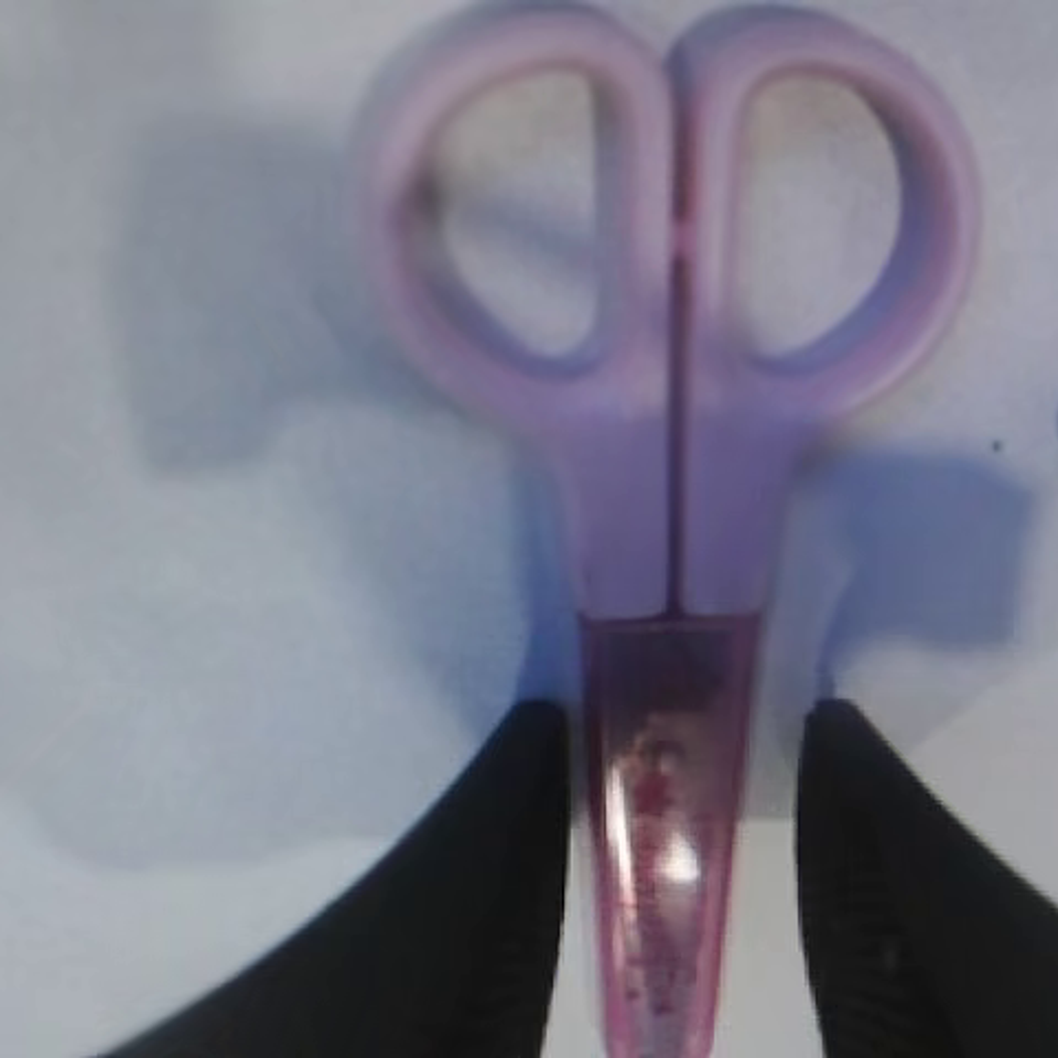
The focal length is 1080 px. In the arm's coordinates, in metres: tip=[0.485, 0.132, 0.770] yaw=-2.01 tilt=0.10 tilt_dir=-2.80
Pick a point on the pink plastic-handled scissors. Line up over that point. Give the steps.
Pink plastic-handled scissors: at (668, 552)
Where the gripper would land: (686, 812)
Offset right in the image ≈ -0.002 m
Offset up in the image ≈ 0.033 m
Image right, in the arm's axes = (cos(yaw), sin(yaw)) = (cos(-2.01), sin(-2.01)) = (-0.425, -0.905)
Image up, in the arm's axes = (-sin(yaw), cos(yaw)) = (0.905, -0.425)
Move = offset right · image right + offset up · image up = -0.002 · (-0.425, -0.905) + 0.033 · (0.905, -0.425) = (0.031, -0.012) m
Goal = tip + move = (0.485, 0.132) + (0.031, -0.012) = (0.516, 0.120) m
Length of the move = √(0.031² + (-0.012)²) = 0.033 m
Lined up to begin with (within 0.02 m)? 0.033 ≥ 0.02, so no
